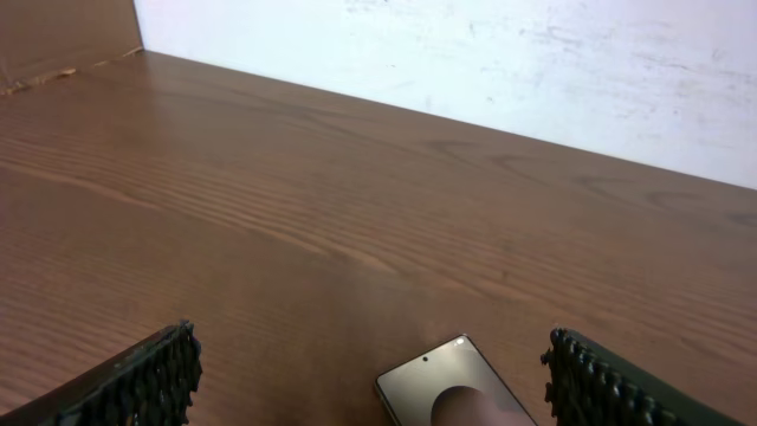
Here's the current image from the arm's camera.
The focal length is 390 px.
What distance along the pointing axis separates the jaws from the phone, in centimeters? 10 cm
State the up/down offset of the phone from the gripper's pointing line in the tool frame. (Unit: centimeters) down 14 cm
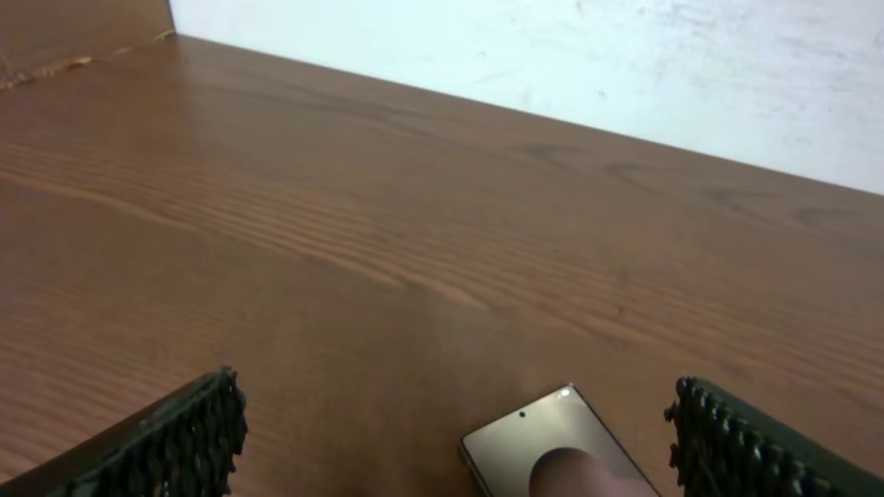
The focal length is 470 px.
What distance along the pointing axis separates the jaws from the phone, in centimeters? 10 cm
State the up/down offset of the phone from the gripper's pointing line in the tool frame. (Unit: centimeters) down 13 cm
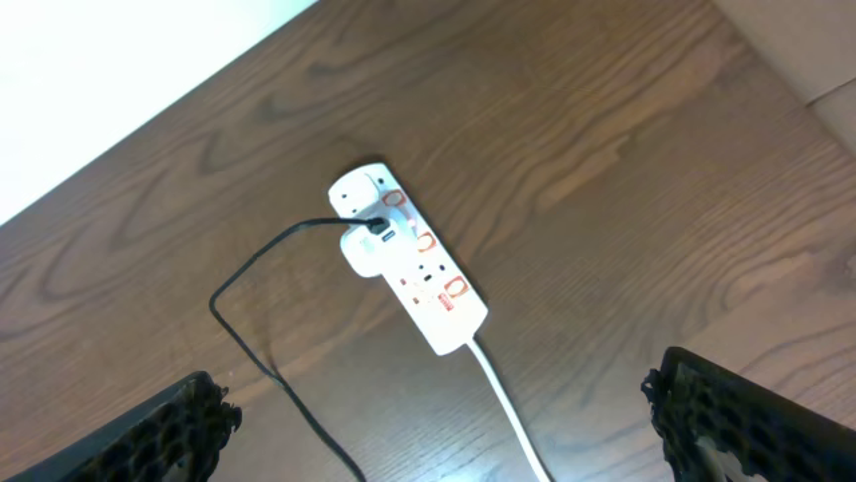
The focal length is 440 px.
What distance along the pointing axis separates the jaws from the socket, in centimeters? 30 cm
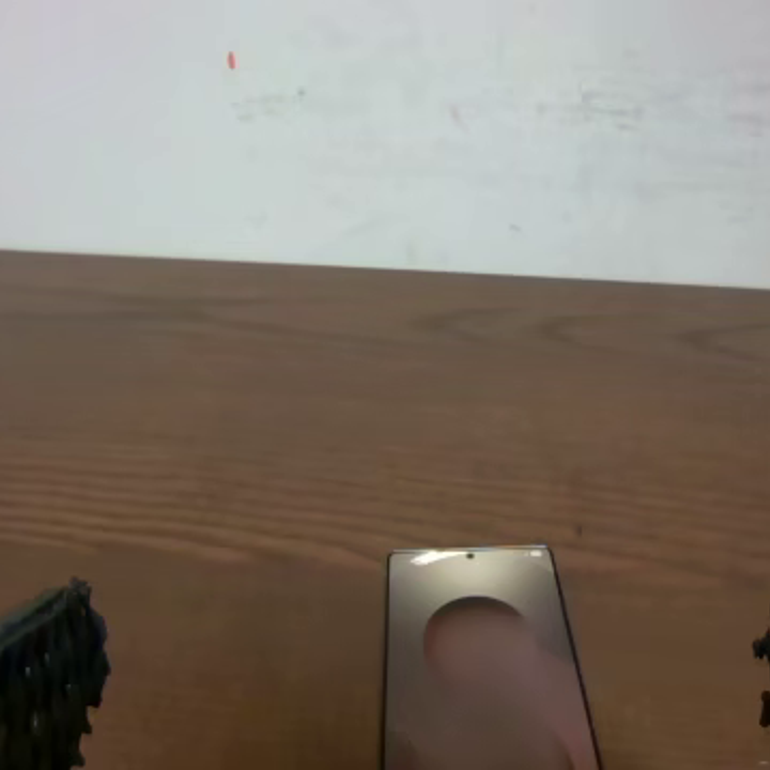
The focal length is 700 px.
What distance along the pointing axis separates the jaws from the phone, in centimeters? 12 cm
